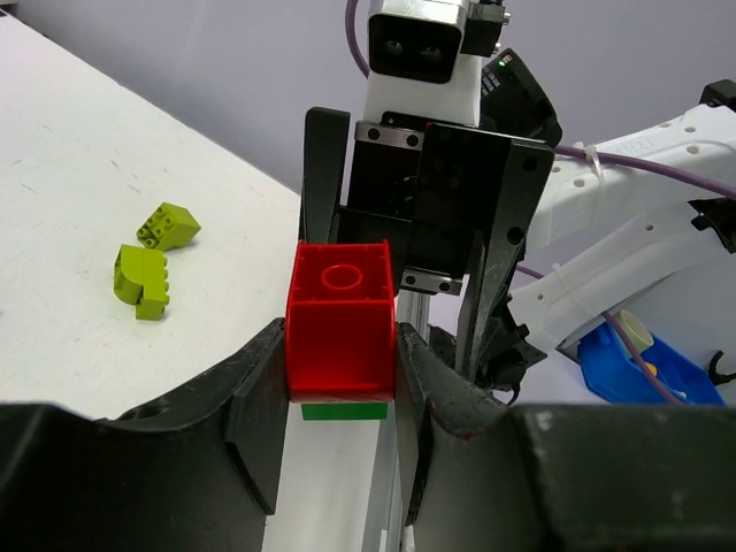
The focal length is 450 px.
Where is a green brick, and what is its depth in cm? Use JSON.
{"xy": [330, 411], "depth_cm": 15.1}
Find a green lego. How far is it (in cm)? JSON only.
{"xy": [173, 227], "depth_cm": 47.0}
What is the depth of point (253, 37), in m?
0.64
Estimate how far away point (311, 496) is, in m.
0.40
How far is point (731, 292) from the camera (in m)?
0.81
